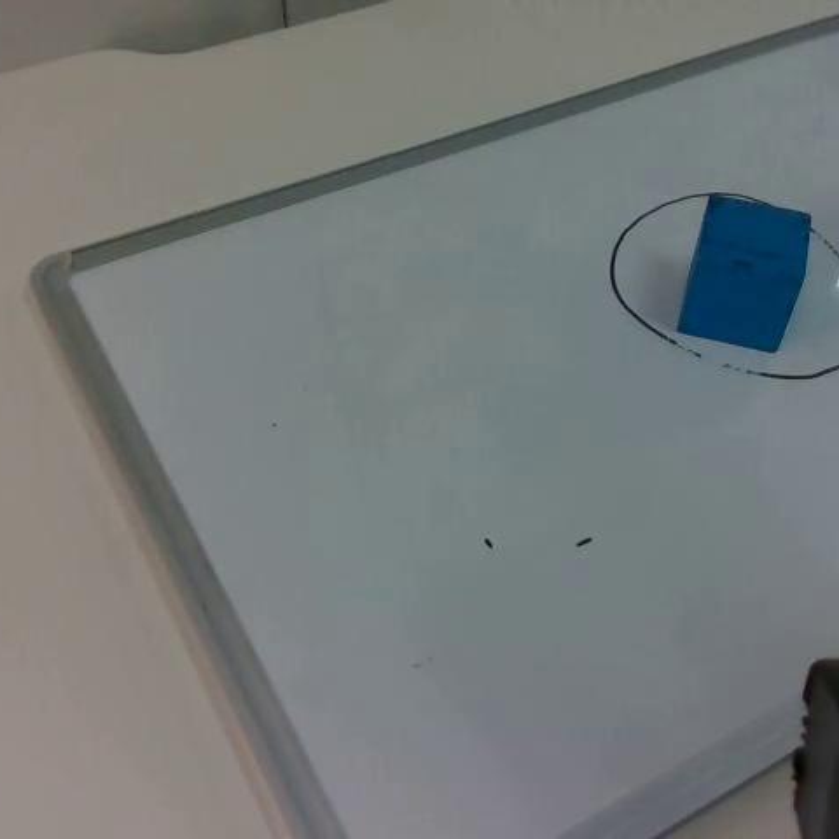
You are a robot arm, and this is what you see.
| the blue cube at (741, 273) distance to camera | 49.4 cm |
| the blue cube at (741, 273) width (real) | 5.0 cm |
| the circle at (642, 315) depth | 54.6 cm |
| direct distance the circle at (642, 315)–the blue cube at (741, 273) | 6.5 cm |
